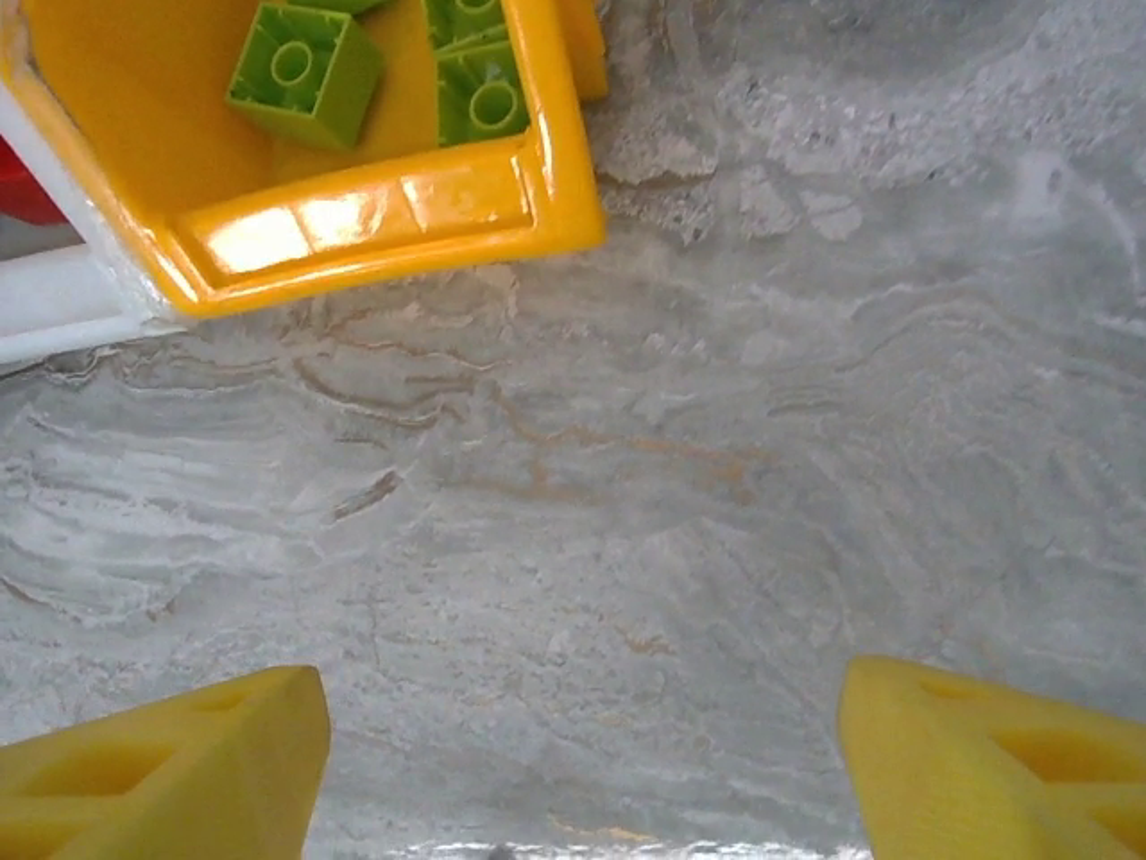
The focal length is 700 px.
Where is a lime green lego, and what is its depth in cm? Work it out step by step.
Pixel: (308, 70)
Edges: (243, 51), (372, 94)
Span in the image = √((372 - 243)² + (94 - 51)²) = 136 px
Real span ≈ 3.7 cm
Depth = focal length × real span / span in the image = 700 × 3.7 / 136 = 19.0 cm
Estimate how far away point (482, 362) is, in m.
0.199
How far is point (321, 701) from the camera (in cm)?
9.3
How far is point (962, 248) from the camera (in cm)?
16.8
